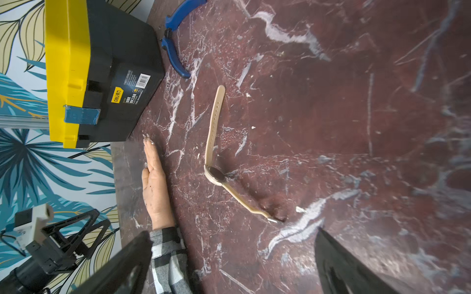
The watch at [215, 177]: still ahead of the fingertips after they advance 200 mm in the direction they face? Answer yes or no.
No
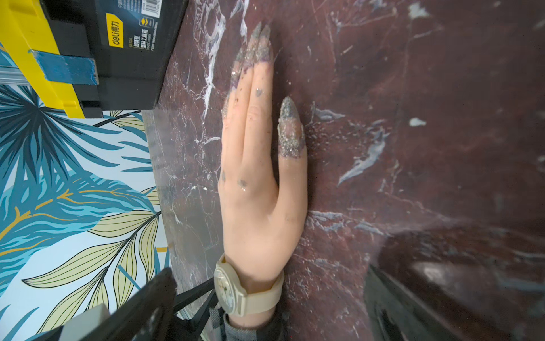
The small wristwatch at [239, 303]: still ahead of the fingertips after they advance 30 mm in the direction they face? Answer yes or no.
No
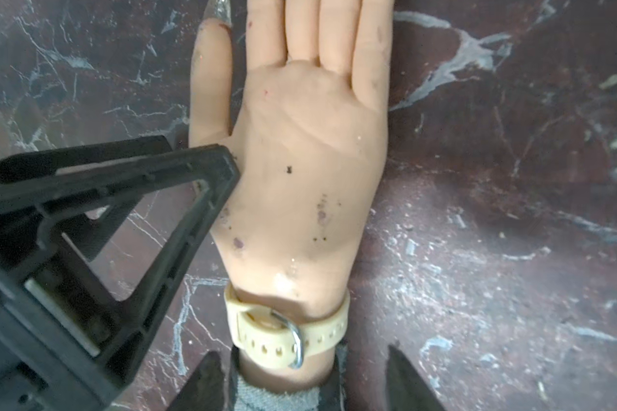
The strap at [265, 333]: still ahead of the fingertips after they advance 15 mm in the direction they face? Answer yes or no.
Yes
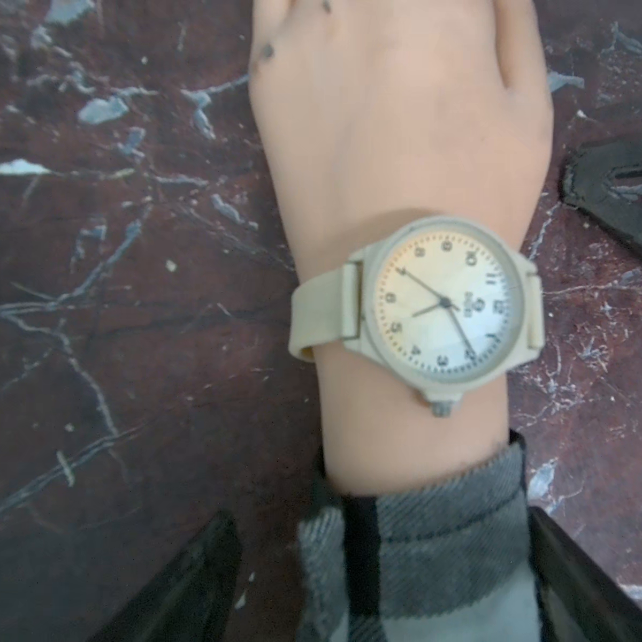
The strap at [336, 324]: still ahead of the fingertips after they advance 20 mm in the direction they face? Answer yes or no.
No
